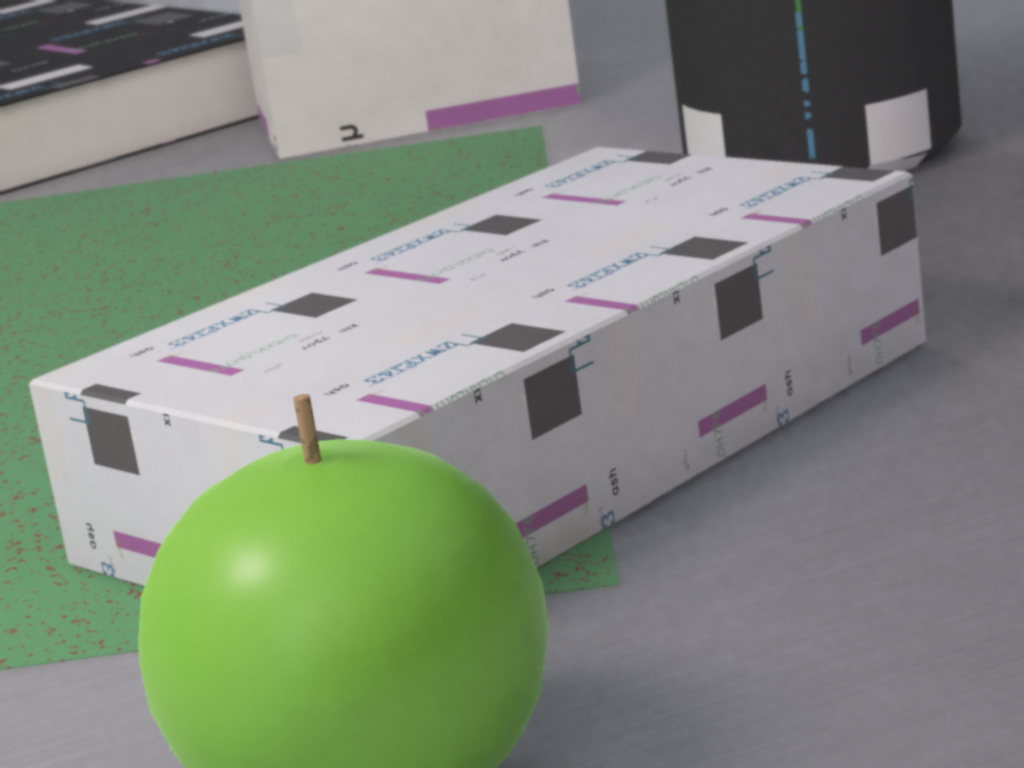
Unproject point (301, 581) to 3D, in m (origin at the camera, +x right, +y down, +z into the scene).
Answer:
(-0.029, 0.027, 0.320)

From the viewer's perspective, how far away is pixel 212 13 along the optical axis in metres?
0.895

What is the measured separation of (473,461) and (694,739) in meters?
0.075

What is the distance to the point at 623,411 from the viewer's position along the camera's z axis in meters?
0.442

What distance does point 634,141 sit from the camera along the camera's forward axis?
2.404 ft

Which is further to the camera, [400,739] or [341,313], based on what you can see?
[341,313]

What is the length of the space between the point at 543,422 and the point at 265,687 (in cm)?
11.8

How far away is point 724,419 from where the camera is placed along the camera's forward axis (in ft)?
1.528

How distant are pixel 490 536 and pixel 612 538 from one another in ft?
0.353

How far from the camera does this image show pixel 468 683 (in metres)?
0.325

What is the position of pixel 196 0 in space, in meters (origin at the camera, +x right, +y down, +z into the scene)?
(-0.835, -1.015, 6.107)

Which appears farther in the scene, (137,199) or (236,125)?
(236,125)

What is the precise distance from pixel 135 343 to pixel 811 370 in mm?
141

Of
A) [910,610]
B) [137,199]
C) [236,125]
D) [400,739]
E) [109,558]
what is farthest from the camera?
[236,125]

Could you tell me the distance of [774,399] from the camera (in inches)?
18.79

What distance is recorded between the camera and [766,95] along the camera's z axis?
640 millimetres

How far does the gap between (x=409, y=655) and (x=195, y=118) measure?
536 millimetres

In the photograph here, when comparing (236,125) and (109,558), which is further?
(236,125)

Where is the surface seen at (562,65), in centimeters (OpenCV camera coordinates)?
(1.7, -10.8, 78.6)

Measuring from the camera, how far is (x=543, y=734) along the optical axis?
370 mm

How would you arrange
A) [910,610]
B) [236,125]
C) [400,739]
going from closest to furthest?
[400,739] → [910,610] → [236,125]

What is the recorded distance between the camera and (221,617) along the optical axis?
323 mm
